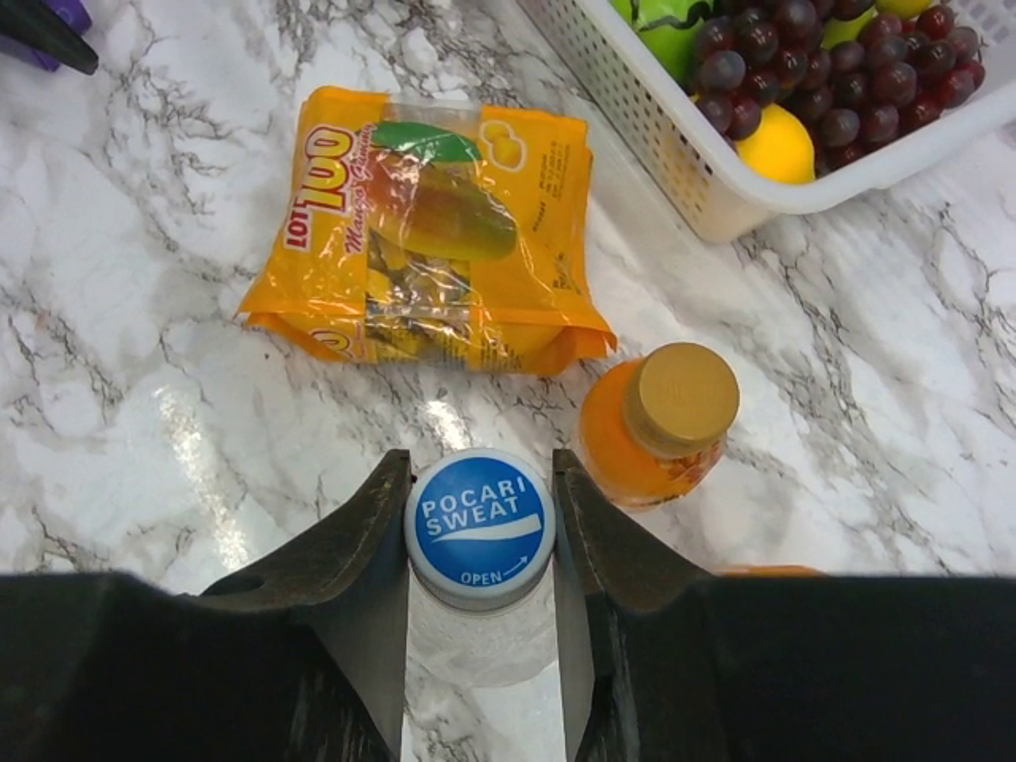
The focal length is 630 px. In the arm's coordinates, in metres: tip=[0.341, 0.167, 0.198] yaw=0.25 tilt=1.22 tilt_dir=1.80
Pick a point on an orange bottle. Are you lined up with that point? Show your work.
Orange bottle: pixel (661, 411)
Spot straight below the gripper: (486, 466)
Gap right in the image ≈ 0.063 m
Gap up in the image ≈ 0.034 m
Image right, in the arm's axes = (cos(yaw), sin(yaw)) = (cos(0.25), sin(0.25)) = (0.969, 0.247)
Image up, in the arm's axes = (-sin(yaw), cos(yaw)) = (-0.247, 0.969)
Move = gap right × image right + gap up × image up = 0.063 × (0.969, 0.247) + 0.034 × (-0.247, 0.969) = (0.053, 0.049) m
New position = tip + move = (0.341, 0.167) + (0.053, 0.049) = (0.394, 0.216) m
Length of the move = √(0.053² + 0.049²) = 0.072 m
Lined up (within 0.02 m)? 0.072 ≥ 0.02, so no
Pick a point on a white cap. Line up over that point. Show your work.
White cap: pixel (481, 507)
Spot straight below the gripper: (486, 466)
Gap right in the image ≈ -0.002 m
Gap up in the image ≈ -0.014 m
Image right, in the arm's axes = (cos(yaw), sin(yaw)) = (cos(0.25), sin(0.25)) = (0.969, 0.247)
Image up, in the arm's axes = (-sin(yaw), cos(yaw)) = (-0.247, 0.969)
Move = gap right × image right + gap up × image up = -0.002 × (0.969, 0.247) + (-0.014) × (-0.247, 0.969) = (0.002, -0.014) m
New position = tip + move = (0.341, 0.167) + (0.002, -0.014) = (0.343, 0.153) m
Length of the move = √(0.002² + (-0.014)²) = 0.014 m
Lined up before the move (within 0.02 m)? 0.014 < 0.02, so yes
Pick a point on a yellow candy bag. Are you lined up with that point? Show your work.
Yellow candy bag: pixel (432, 245)
Spot straight below the gripper: (486, 466)
Gap right in the image ≈ -0.024 m
Gap up in the image ≈ 0.135 m
Image right, in the arm's axes = (cos(yaw), sin(yaw)) = (cos(0.25), sin(0.25)) = (0.969, 0.247)
Image up, in the arm's axes = (-sin(yaw), cos(yaw)) = (-0.247, 0.969)
Move = gap right × image right + gap up × image up = -0.024 × (0.969, 0.247) + 0.135 × (-0.247, 0.969) = (-0.057, 0.125) m
New position = tip + move = (0.341, 0.167) + (-0.057, 0.125) = (0.284, 0.292) m
Length of the move = √((-0.057)² + 0.125²) = 0.137 m
Lined up (within 0.02 m)? 0.137 ≥ 0.02, so no
